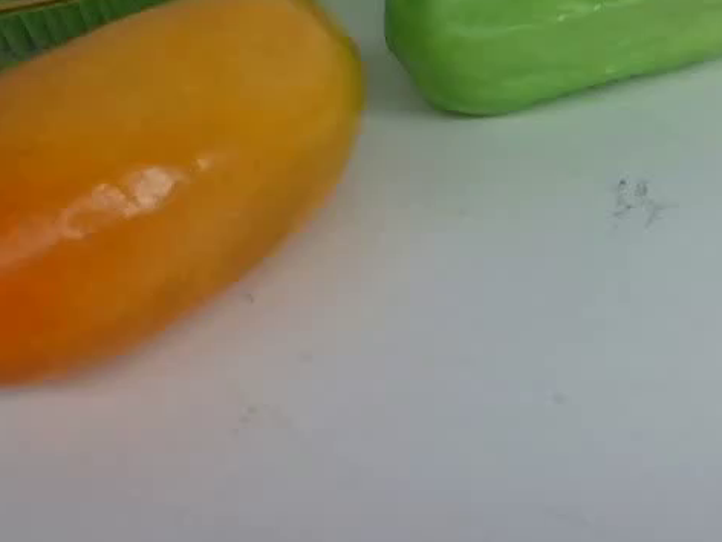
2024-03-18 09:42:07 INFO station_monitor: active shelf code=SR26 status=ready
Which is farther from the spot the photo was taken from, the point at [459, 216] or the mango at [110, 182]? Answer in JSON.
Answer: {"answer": "point at [459, 216]"}
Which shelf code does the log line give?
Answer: SR26
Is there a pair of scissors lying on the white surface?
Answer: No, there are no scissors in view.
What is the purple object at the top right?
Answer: It's bright green, not purple; it looks like a long, bumpy vegetable.
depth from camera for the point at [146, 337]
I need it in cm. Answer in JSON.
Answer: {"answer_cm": 28.8}
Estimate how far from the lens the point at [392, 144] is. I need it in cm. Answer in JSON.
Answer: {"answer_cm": 33.7}
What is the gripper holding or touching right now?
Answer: No gripper is visible in the photo, so nothing can be seen being held or touched.
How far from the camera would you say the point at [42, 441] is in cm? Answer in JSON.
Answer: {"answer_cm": 28.9}
